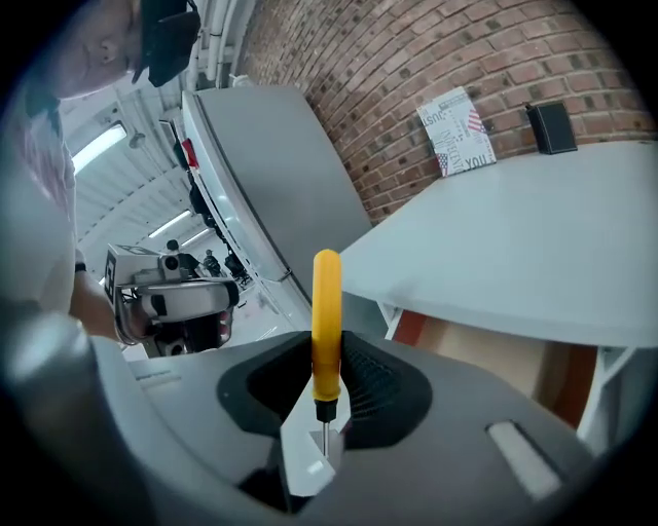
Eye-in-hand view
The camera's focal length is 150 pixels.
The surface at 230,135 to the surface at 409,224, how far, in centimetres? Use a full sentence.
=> The estimated distance from the surface at 409,224 to the surface at 230,135 is 63 cm.
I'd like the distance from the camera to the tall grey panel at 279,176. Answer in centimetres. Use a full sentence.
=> Seen from the camera, the tall grey panel at 279,176 lies at a depth of 51 cm.
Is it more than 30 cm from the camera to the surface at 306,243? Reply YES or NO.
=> YES.
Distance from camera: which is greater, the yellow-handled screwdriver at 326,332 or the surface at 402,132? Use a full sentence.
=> Seen from the camera, of the yellow-handled screwdriver at 326,332 and the surface at 402,132 the further one is the surface at 402,132.
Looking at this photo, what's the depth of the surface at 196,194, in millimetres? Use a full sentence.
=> The depth of the surface at 196,194 is 791 mm.
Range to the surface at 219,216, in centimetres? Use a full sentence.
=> The surface at 219,216 is at a depth of 86 cm.
